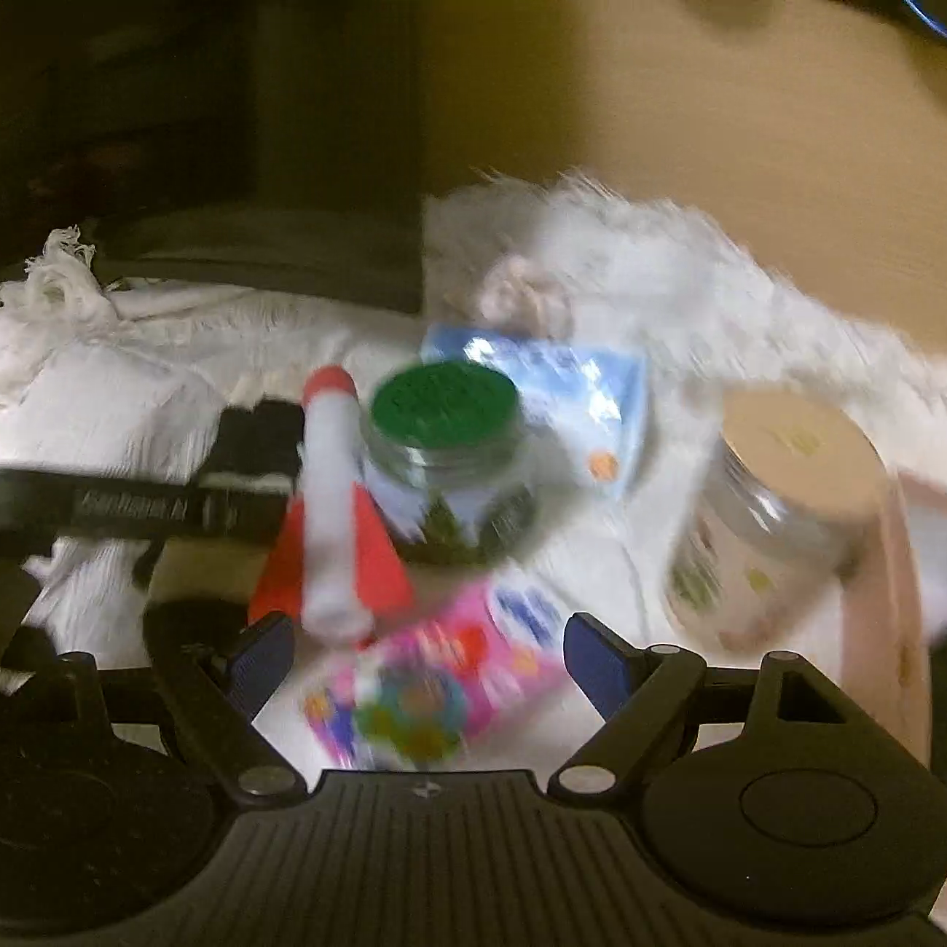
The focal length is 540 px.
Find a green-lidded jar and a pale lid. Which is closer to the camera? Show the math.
Green-lidded jar: at (446, 465), depth ≈ 21.2 cm
Pale lid: at (798, 445), depth ≈ 16.3 cm
Comparison: 16.3 < 21.2
Closer to the camera: pale lid
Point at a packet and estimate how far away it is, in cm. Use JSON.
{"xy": [438, 682], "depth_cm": 18.8}
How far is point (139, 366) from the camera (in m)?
0.341
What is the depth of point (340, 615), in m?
0.204
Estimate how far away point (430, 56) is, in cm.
29.1
